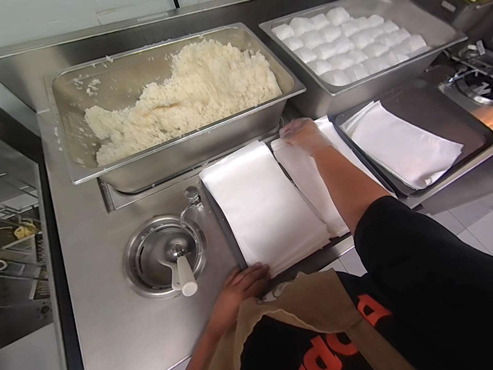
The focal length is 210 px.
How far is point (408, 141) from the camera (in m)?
0.57
